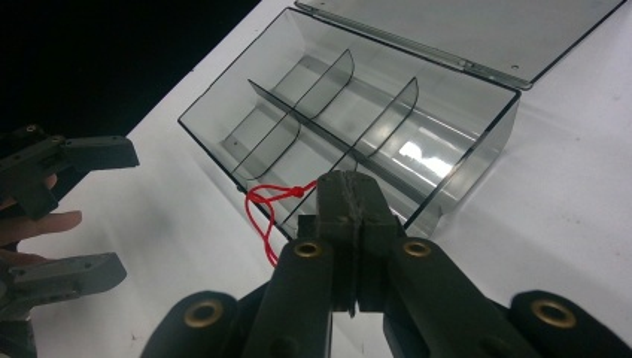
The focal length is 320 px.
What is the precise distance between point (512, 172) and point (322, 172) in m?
0.109

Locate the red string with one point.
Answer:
(257, 212)

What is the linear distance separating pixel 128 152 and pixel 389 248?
0.205 meters

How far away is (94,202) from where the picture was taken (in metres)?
0.302

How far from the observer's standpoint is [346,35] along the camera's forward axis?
210mm

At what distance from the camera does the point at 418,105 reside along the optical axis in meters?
0.207

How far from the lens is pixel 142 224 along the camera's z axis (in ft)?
0.864

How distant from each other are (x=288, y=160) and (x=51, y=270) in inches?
5.63

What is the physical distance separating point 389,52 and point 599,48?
118 millimetres

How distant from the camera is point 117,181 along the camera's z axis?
30.3 centimetres

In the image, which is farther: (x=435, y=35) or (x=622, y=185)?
(x=435, y=35)

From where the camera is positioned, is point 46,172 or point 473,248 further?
point 46,172

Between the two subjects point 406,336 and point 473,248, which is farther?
point 473,248

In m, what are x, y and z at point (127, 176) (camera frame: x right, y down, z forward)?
(-0.174, -0.003, 0.300)

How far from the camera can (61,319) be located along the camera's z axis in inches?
9.80

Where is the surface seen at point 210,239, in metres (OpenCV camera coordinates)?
(-0.074, 0.042, 0.230)

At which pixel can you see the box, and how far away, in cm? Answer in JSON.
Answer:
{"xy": [477, 172], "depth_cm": 16.4}

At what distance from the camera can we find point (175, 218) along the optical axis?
9.91 inches

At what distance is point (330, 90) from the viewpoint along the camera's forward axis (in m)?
0.232
